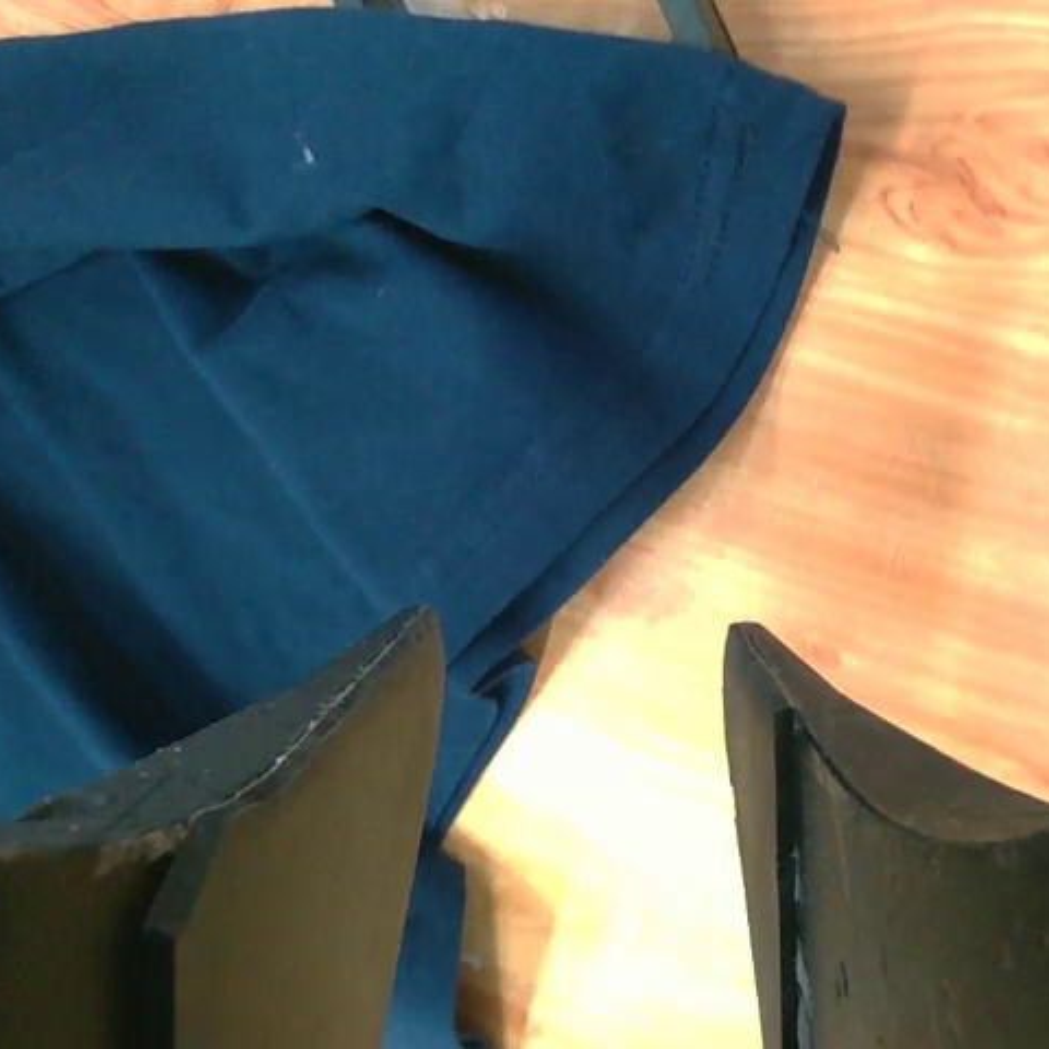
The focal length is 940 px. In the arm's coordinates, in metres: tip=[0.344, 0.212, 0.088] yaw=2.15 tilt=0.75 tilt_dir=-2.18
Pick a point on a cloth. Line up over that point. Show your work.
Cloth: pixel (241, 322)
Spot straight below the gripper: (697, 539)
Error right in the picture ≈ -0.104 m
Error up in the picture ≈ 0.051 m
Picture right, in the arm's axes = (cos(yaw), sin(yaw)) = (cos(2.15), sin(2.15)) = (-0.547, 0.837)
Picture up, in the arm's axes = (-sin(yaw), cos(yaw)) = (-0.837, -0.547)
Move = error right × picture right + error up × picture up = -0.104 × (-0.547, 0.837) + 0.051 × (-0.837, -0.547) = (0.014, -0.115) m
Target = tip + move = (0.344, 0.212) + (0.014, -0.115) = (0.358, 0.097) m
Distance to move = √(0.014² + (-0.115)²) = 0.116 m
Lined up to begin with (within 0.02 m)? 0.116 ≥ 0.02, so no
